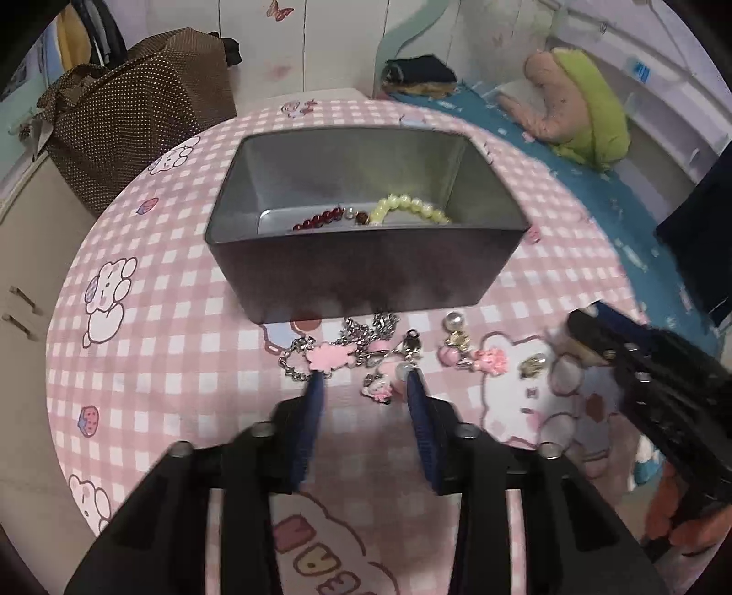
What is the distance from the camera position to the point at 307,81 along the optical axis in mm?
1091

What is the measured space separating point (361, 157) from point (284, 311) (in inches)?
4.34

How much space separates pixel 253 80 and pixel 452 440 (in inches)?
62.40

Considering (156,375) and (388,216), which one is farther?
(388,216)

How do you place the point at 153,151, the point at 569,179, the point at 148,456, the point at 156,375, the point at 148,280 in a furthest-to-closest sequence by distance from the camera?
the point at 569,179 → the point at 153,151 → the point at 148,280 → the point at 156,375 → the point at 148,456

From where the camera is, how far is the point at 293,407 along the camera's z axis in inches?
3.62

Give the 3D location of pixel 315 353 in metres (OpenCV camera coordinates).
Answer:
(-0.027, 0.024, 0.146)

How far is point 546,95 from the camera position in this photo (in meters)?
0.847

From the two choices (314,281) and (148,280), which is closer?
(314,281)

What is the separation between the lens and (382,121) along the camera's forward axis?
292 mm

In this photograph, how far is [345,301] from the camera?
0.146 meters

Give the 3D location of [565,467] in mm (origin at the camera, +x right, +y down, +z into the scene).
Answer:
(56, 46, 56)

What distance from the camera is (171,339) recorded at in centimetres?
14.4

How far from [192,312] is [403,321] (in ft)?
0.430

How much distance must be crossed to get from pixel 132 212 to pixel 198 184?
8.1 centimetres

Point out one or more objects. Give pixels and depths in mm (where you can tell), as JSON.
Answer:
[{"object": "grey metal box", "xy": [361, 270], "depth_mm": 124}, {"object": "pink bear charm", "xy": [491, 361], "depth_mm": 146}, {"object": "brown dotted bag", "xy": [133, 105]}, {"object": "pale yellow bead bracelet", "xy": [406, 208]}, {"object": "red bead bracelet", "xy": [320, 222]}, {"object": "pearl earring", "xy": [454, 325], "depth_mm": 156}]

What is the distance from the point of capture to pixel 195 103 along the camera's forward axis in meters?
0.493

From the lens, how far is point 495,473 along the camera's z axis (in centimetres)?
5.9
